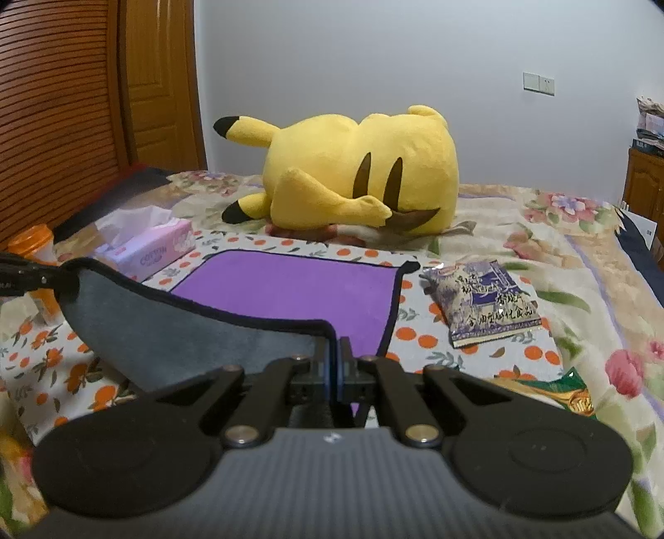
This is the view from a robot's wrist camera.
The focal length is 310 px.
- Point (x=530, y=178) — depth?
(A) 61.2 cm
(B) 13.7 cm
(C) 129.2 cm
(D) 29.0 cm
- C
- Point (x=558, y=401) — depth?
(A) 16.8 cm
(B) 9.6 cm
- A
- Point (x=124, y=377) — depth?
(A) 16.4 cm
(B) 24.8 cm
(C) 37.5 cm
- B
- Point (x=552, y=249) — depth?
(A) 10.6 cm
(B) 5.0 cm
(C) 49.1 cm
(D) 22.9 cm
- C
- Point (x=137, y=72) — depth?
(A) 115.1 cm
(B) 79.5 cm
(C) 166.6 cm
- A
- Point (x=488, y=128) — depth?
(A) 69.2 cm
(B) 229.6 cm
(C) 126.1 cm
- C
